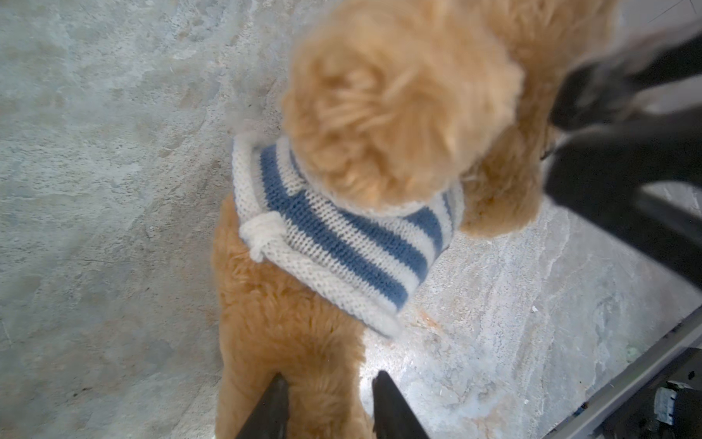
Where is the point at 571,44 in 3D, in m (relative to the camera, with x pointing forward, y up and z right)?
(0.112, 0.062, 0.084)

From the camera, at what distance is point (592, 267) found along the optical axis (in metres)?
0.327

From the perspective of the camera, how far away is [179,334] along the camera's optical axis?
0.523 feet

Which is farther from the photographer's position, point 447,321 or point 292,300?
point 447,321

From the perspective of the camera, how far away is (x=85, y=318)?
14.3cm

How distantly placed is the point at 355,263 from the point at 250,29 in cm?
23.1

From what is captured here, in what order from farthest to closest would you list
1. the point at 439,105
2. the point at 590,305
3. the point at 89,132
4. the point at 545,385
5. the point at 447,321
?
the point at 590,305 → the point at 545,385 → the point at 447,321 → the point at 89,132 → the point at 439,105

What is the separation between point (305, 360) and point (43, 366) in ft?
0.562

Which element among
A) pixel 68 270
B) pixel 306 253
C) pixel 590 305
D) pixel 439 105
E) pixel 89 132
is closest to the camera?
pixel 439 105

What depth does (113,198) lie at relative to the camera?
16.2 cm

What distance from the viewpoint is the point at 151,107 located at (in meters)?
0.183

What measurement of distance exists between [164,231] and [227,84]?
119mm

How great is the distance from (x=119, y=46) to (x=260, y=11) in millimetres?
113

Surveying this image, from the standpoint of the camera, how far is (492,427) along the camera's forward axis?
233 millimetres

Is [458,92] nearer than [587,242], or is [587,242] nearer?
[458,92]

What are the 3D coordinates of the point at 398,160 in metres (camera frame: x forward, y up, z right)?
(0.068, 0.014, 0.012)

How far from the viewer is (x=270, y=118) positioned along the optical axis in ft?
0.706

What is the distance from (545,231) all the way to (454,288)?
0.144 m

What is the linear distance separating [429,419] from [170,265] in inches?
9.15

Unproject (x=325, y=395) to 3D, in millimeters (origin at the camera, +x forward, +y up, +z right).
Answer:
(88, -59, -9)

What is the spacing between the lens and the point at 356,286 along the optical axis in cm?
9.0

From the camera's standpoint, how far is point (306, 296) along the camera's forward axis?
0.092 m

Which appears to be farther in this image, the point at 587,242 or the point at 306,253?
the point at 587,242
